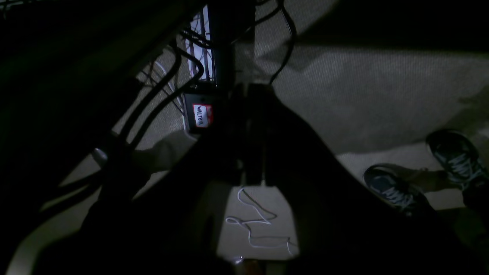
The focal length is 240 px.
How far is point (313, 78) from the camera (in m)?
0.62
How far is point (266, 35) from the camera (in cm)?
55.3
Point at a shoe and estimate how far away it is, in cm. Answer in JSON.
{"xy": [450, 147], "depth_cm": 69.3}
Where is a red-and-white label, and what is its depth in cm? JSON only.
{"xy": [201, 109], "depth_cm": 60.3}
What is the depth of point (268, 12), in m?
0.52
